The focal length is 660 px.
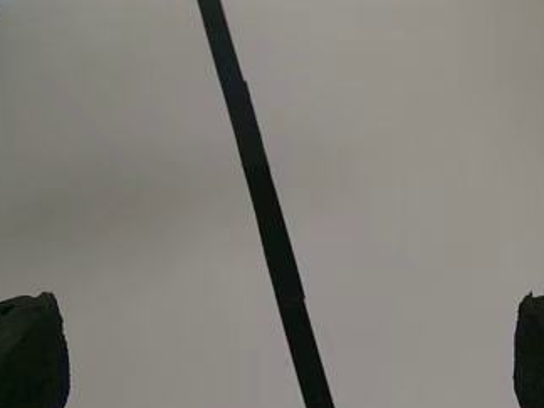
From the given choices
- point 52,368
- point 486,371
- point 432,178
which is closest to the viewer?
point 52,368

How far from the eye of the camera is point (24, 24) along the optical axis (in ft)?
1.775

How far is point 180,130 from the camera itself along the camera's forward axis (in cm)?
50.3

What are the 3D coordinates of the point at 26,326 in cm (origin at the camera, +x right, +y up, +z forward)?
(-3.7, -1.9, 10.3)

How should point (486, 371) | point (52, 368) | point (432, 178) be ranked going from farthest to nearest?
point (432, 178), point (486, 371), point (52, 368)

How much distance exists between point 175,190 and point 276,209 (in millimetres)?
73

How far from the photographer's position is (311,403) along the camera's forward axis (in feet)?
1.370

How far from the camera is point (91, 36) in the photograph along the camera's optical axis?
53.7 cm

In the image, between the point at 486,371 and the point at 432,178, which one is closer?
the point at 486,371

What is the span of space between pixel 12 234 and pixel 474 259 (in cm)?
32.1

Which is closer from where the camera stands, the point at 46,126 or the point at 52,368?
the point at 52,368

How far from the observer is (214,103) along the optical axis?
20.21 inches

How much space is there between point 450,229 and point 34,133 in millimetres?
309

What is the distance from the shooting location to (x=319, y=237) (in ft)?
1.534

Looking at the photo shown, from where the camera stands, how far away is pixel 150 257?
18.12 inches

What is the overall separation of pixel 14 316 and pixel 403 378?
1.171 feet

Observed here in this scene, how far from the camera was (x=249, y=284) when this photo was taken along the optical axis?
0.453 metres

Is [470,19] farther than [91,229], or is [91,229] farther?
[470,19]

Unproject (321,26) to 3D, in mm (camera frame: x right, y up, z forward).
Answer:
(41, 142, 546)

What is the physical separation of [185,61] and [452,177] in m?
0.223

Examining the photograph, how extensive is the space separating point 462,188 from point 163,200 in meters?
0.218

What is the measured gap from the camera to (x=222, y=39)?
0.538 metres

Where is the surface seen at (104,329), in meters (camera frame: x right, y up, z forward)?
(-0.109, -0.083, 0.439)
